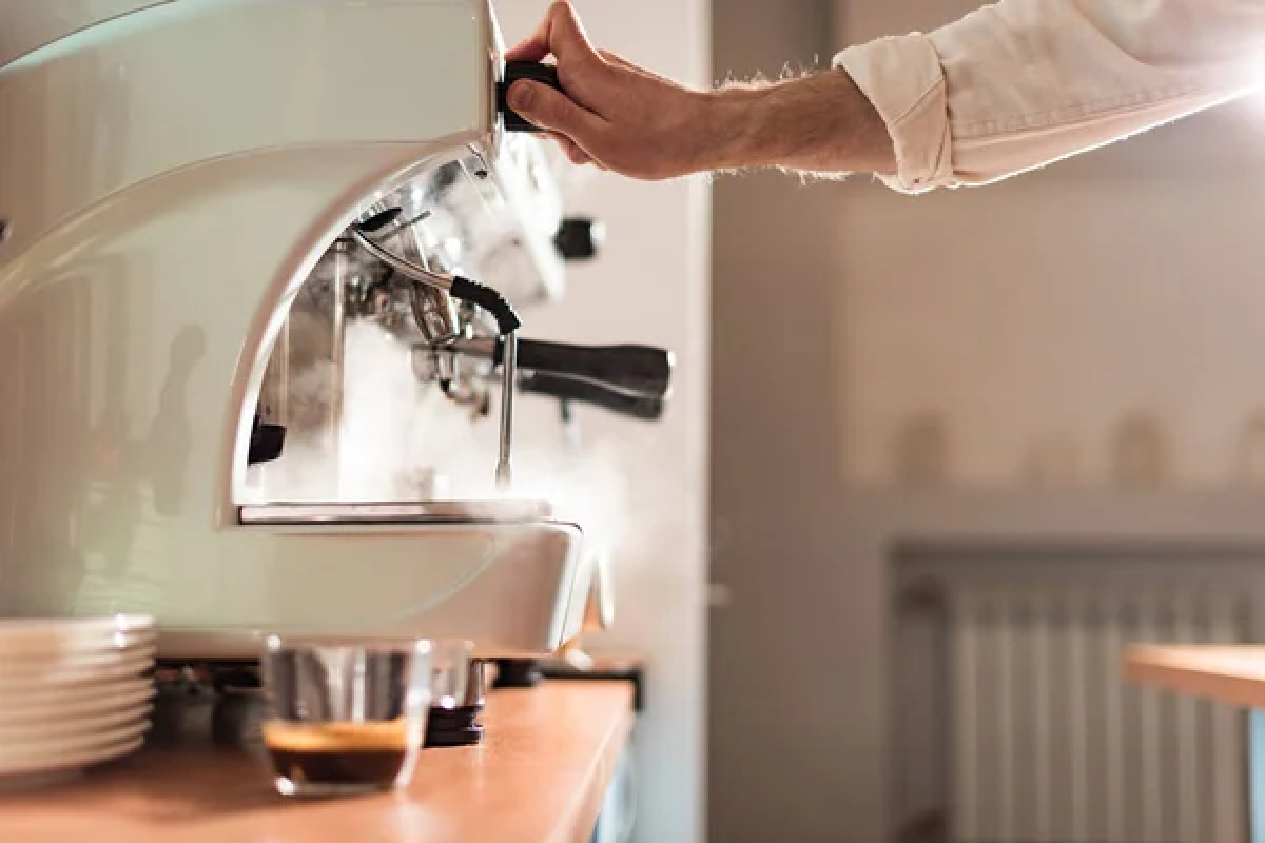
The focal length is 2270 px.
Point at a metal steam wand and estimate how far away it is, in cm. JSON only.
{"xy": [475, 298], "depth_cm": 160.4}
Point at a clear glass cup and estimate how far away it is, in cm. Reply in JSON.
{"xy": [344, 713], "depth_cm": 131.9}
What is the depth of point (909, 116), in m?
1.715
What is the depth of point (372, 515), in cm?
151.6
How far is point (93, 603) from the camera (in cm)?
153.1
